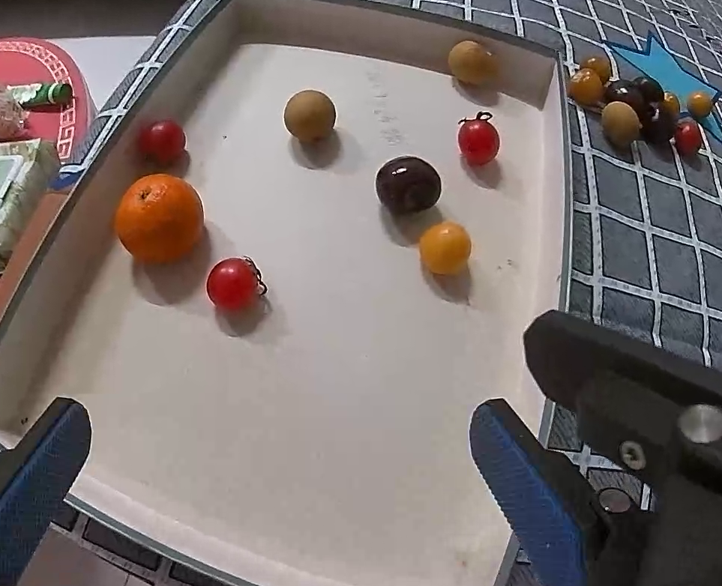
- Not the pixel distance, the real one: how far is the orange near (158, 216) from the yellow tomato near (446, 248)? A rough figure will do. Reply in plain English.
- 5 in
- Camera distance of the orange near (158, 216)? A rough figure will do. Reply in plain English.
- Depth: 7 in.
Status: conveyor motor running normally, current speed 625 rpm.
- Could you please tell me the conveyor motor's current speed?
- The conveyor motor's current speed is 625 rpm.
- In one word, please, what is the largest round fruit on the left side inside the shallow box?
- Orange
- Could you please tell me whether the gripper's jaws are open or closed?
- The gripper's jaws are open.
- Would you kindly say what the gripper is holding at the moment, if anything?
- The gripper isn't holding anything.
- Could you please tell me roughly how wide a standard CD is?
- A standard CD is 12 centimetres in diameter.
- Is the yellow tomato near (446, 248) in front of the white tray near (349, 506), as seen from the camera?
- No.
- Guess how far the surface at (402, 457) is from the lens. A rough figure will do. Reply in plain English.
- 7 in from the camera.
